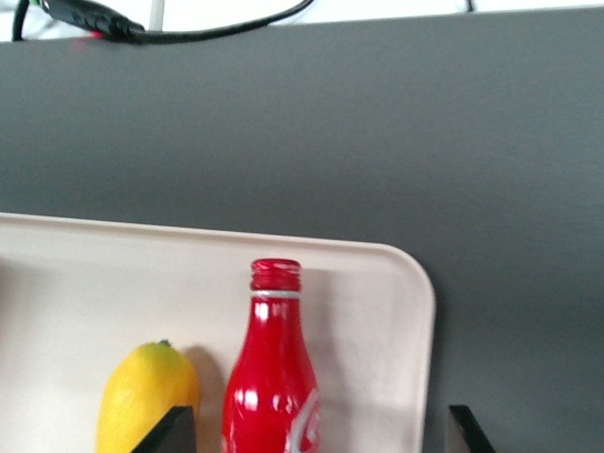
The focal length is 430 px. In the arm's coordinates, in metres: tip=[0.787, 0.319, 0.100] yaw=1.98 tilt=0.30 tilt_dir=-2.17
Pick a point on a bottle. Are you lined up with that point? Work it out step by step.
Bottle: at (271, 408)
Going straight down, the gripper lands at: (357, 375)
Offset right in the image ≈ -0.037 m
Offset up in the image ≈ -0.010 m
Image right, in the arm's axes = (cos(yaw), sin(yaw)) = (cos(1.98), sin(1.98)) = (-0.398, 0.917)
Image up, in the arm's axes = (-sin(yaw), cos(yaw)) = (-0.917, -0.398)
Move = offset right * image right + offset up * image up = -0.037 * (-0.398, 0.917) + (-0.010) * (-0.917, -0.398) = (0.024, -0.030) m
Target = tip + move = (0.787, 0.319) + (0.024, -0.030) = (0.811, 0.289) m
Distance to move = sqrt(0.024^2 + (-0.030)^2) = 0.038 m
Lined up (within 0.02 m)? 0.038 >= 0.02, so no
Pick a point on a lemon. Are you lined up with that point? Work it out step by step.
Lemon: at (148, 399)
Going straight down, the gripper lands at: (357, 375)
Offset right in the image ≈ -0.114 m
Offset up in the image ≈ -0.009 m
Image right, in the arm's axes = (cos(yaw), sin(yaw)) = (cos(1.98), sin(1.98)) = (-0.398, 0.917)
Image up, in the arm's axes = (-sin(yaw), cos(yaw)) = (-0.917, -0.398)
Move = offset right * image right + offset up * image up = -0.114 * (-0.398, 0.917) + (-0.009) * (-0.917, -0.398) = (0.054, -0.101) m
Target = tip + move = (0.787, 0.319) + (0.054, -0.101) = (0.841, 0.218) m
Distance to move = sqrt(0.054^2 + (-0.101)^2) = 0.115 m
Lined up (within 0.02 m)? 0.115 >= 0.02, so no
